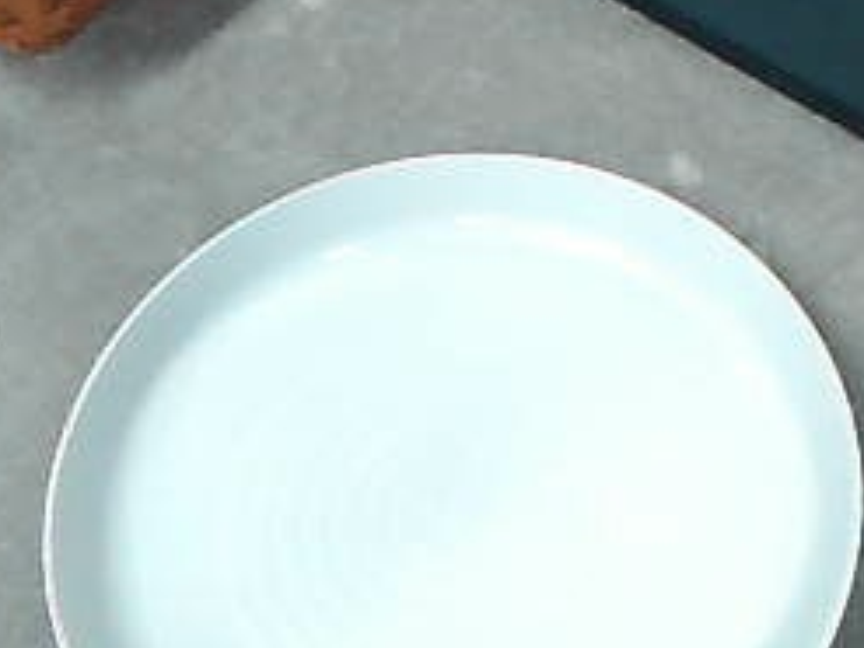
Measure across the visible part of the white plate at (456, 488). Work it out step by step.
Real size ≈ 18.4 cm
Opposite edges: (47, 520), (858, 520)
Size in the image = 858 - 47 = 811 px
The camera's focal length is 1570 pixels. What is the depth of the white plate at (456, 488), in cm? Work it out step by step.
Depth = focal length · real size / size in the image = 1570 · 18.4 / 811 = 35.6 cm
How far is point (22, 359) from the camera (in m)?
0.417
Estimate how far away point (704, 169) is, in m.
0.407
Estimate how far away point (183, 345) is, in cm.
39.7
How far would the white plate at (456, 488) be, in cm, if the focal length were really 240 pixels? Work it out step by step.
Depth = focal length · real size / size in the image = 240 · 18.4 / 811 = 5.4 cm
